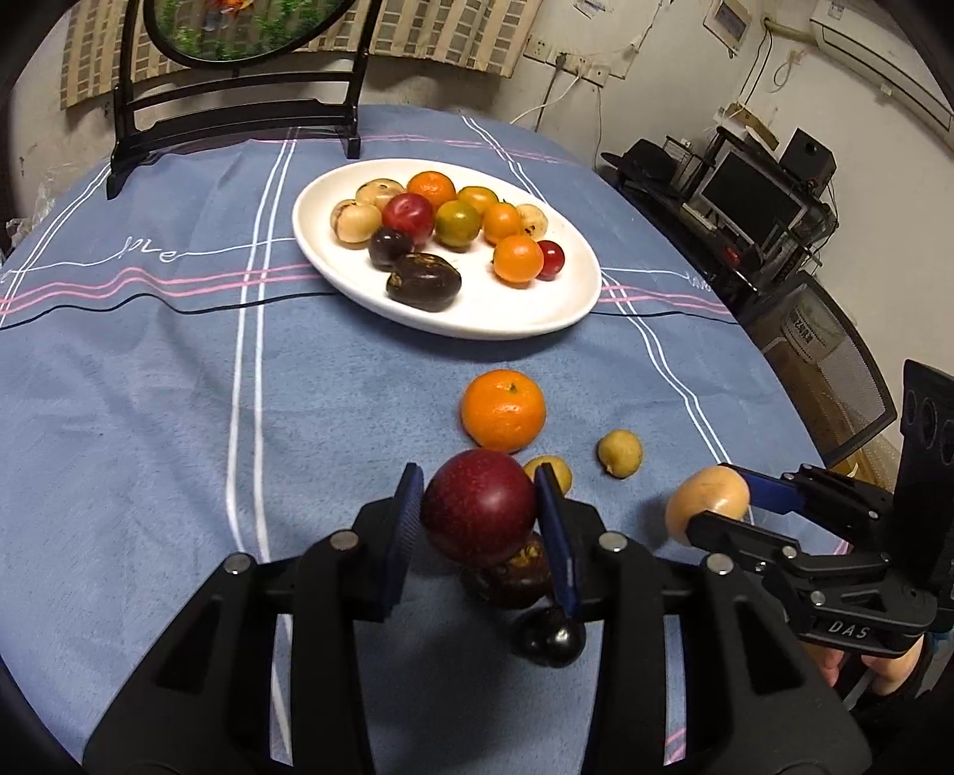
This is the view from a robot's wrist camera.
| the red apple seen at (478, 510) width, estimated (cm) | 3.5 |
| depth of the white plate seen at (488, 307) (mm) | 259 |
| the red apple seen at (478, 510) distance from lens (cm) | 10.2 |
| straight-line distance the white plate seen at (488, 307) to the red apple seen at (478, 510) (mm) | 180 |
